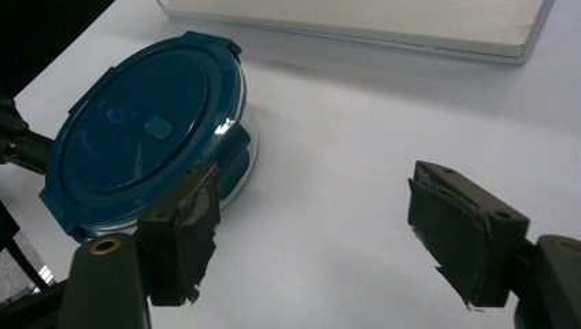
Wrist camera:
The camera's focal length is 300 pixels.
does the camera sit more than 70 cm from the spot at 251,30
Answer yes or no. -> no
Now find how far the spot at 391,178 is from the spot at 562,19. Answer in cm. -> It comes to 15.8 cm.
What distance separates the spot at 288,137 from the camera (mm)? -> The depth is 230 mm.
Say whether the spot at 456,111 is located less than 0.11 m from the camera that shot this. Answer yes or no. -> no
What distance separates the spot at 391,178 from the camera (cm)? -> The camera is 18.7 cm from the spot at 391,178.
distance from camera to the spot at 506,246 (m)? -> The camera is 0.066 m from the spot at 506,246.
